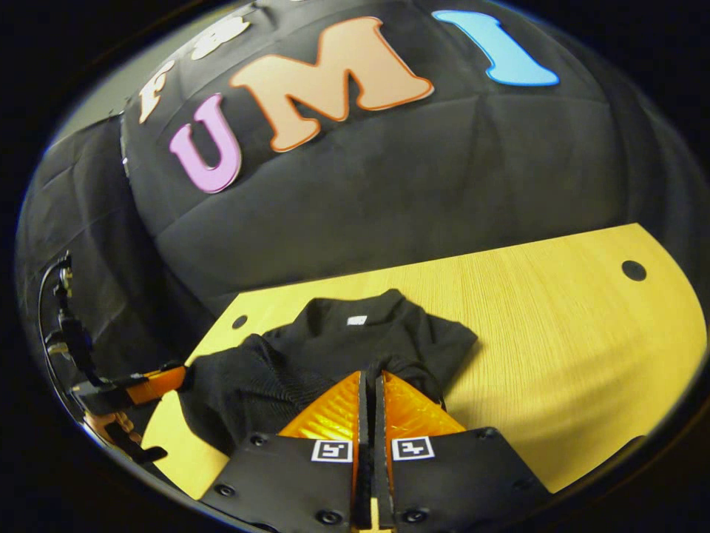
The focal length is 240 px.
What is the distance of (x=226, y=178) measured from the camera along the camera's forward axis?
0.52 m

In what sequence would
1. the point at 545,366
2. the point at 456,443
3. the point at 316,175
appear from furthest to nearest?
the point at 316,175 > the point at 545,366 > the point at 456,443

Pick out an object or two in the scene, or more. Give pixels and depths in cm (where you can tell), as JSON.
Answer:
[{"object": "garment", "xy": [354, 337], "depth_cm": 32.2}, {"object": "tabletop", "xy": [633, 270]}]

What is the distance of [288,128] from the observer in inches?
16.37

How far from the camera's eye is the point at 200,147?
479 millimetres

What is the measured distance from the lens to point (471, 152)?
361 mm

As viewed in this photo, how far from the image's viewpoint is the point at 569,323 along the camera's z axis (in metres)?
0.20

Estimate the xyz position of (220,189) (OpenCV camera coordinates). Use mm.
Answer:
(-351, -237, 545)

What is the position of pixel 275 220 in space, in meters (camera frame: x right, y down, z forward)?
(-0.189, -0.127, 0.556)

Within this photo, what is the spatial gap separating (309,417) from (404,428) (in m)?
0.04

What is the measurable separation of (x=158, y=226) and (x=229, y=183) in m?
0.48

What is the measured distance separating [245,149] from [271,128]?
0.09 meters

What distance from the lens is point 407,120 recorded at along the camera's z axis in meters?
0.36

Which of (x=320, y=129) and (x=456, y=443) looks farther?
(x=320, y=129)

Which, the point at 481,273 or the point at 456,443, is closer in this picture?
the point at 456,443

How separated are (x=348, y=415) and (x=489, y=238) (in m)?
0.45

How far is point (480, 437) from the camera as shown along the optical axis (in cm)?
5.4

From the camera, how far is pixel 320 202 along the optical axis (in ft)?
1.65
